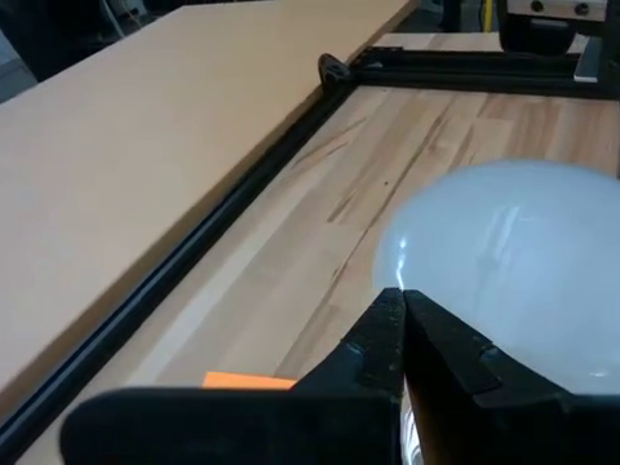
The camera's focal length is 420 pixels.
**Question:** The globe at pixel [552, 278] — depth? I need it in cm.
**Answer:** 11.5 centimetres

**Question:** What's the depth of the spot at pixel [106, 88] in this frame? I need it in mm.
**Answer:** 832 millimetres

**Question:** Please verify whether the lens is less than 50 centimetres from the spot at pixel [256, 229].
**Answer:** Yep

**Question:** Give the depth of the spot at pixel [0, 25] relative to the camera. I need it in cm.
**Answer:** 134.2 centimetres

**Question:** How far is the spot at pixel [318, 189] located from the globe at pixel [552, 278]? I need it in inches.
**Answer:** 13.1 inches

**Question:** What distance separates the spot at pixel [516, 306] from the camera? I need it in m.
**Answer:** 0.116 metres

